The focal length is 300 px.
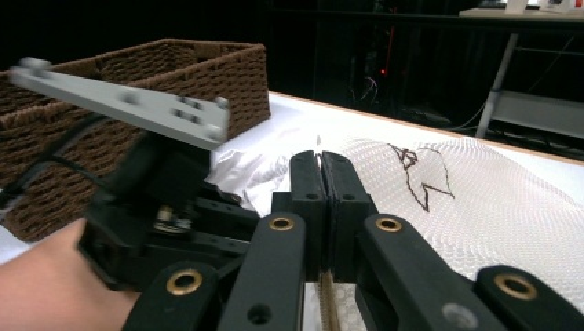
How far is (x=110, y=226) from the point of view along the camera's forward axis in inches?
5.12

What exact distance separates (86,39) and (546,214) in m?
0.995

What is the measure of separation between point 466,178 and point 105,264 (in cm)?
32.8

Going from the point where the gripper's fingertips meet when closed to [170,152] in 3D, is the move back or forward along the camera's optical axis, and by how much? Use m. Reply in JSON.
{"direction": "forward", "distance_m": 0.020}

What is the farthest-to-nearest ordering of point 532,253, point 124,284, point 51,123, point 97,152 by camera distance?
point 97,152
point 51,123
point 532,253
point 124,284

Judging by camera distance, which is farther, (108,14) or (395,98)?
(395,98)

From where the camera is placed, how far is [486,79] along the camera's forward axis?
5.163 ft

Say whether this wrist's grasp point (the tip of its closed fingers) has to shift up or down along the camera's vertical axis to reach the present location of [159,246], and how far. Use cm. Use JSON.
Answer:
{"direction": "down", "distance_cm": 2.8}

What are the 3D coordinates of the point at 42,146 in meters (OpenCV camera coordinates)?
(-0.235, -0.018, 0.280)

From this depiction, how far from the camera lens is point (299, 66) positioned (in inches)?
62.62

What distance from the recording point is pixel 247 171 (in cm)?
35.7

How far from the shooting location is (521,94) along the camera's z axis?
131.6cm

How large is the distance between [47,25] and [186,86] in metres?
0.594

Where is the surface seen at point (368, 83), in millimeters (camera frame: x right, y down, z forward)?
(487, -518, 1866)

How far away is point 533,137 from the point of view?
1468 mm

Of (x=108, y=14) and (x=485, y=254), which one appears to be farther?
(x=108, y=14)

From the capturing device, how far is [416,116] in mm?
1864

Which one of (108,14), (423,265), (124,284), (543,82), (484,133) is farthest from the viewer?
(484,133)

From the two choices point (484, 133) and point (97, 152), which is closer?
point (97, 152)

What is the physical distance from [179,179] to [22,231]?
260mm

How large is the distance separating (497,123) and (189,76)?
5.274 ft

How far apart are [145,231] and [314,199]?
0.310 ft

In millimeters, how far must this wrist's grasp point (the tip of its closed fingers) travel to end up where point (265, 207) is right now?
195

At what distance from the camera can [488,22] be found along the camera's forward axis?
0.940 m

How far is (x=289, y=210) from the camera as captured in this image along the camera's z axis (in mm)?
84

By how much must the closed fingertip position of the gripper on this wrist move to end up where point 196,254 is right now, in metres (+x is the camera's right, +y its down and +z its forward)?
(-0.054, 0.034, 0.031)

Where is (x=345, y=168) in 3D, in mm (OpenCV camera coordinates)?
(18, 1, 97)
